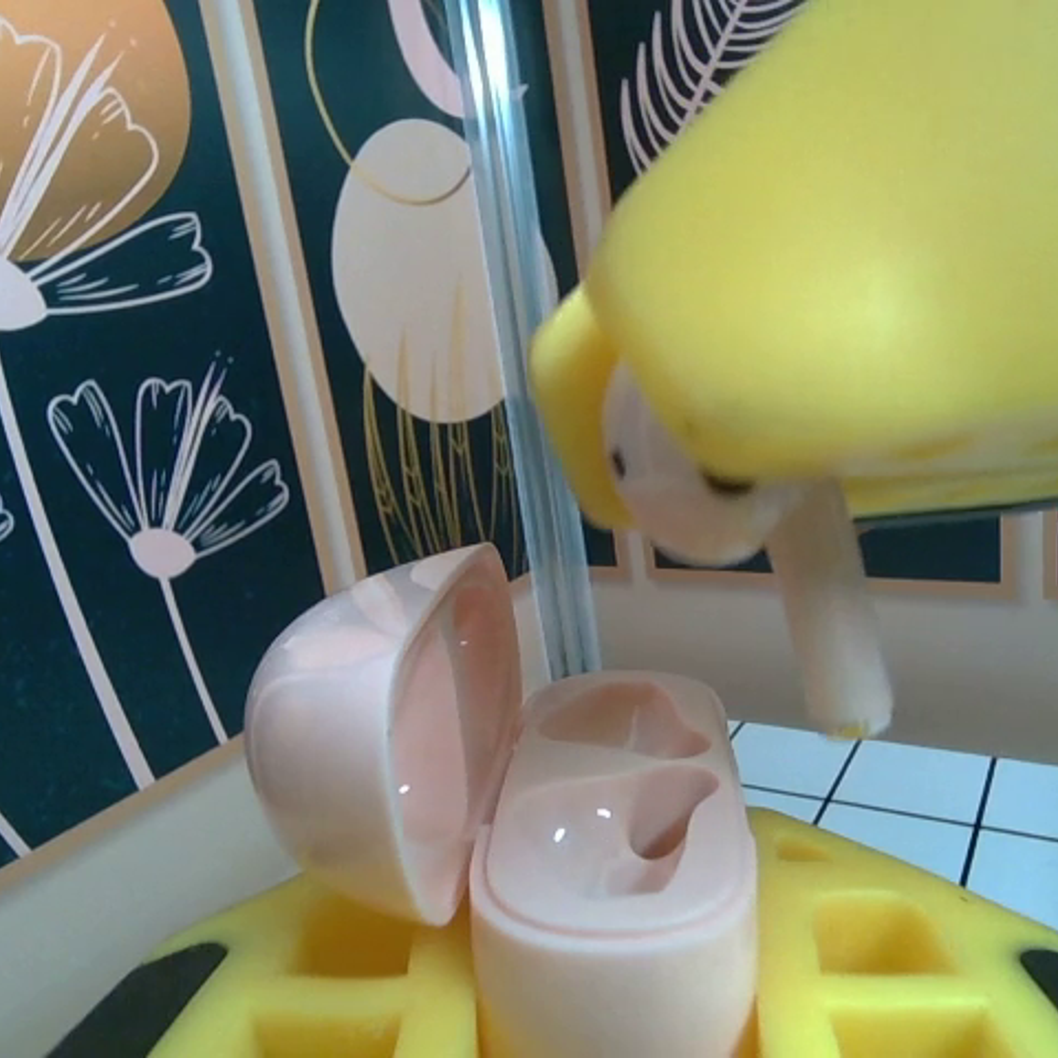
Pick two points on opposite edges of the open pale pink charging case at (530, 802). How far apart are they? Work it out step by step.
Real size ≈ 4.4 cm
Edge pixels: (329, 599), (746, 1021)
Size in pixels = √((746 - 329)² + (1021 - 599)²) = 593 px
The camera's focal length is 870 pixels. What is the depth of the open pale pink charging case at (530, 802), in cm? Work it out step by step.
Depth = focal length · real size / size in pixels = 870 · 4.4 / 593 = 6.5 cm
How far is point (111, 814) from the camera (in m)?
0.51
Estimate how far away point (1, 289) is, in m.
0.46
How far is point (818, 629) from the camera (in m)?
0.06
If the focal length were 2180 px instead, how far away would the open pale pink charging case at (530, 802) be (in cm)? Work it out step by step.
Depth = focal length · real size / size in pixels = 2180 · 4.4 / 593 = 16.2 cm
